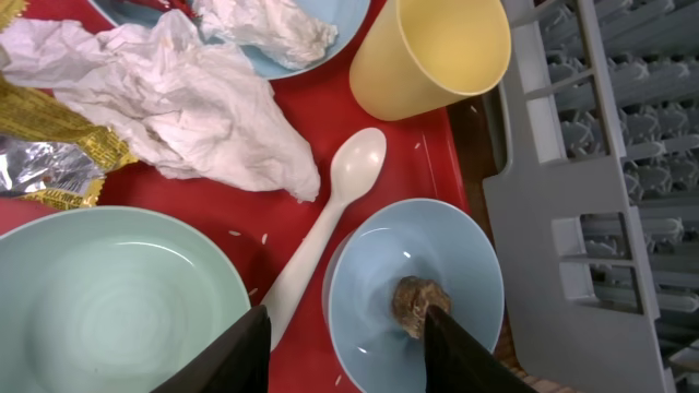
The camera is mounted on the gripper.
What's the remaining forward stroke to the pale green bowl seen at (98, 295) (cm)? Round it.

7 cm

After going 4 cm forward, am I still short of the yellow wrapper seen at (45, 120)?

Yes

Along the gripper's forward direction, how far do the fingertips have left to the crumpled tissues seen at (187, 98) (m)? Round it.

0.11 m

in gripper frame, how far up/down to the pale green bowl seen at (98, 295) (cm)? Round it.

Down 5 cm

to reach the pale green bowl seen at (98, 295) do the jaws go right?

No

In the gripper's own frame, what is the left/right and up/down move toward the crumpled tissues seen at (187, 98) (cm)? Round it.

Left 8 cm, up 4 cm

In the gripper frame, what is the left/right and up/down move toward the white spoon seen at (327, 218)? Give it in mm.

Left 14 mm, down 38 mm

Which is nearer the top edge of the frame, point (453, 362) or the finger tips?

The finger tips

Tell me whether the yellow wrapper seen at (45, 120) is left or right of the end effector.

Left

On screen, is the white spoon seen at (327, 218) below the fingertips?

No

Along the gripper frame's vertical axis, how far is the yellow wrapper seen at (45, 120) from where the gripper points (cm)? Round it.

Up 3 cm

